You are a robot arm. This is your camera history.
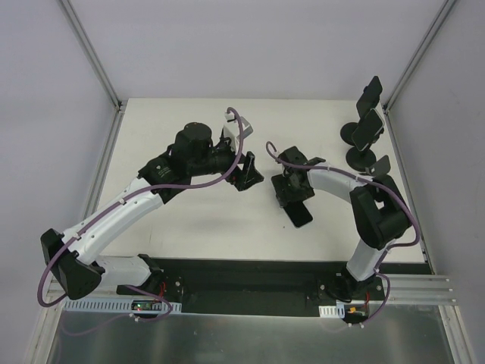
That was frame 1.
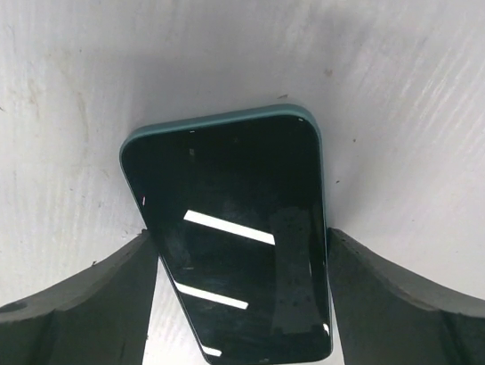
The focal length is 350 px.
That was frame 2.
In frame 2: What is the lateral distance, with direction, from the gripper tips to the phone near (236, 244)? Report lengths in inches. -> 0.1 left
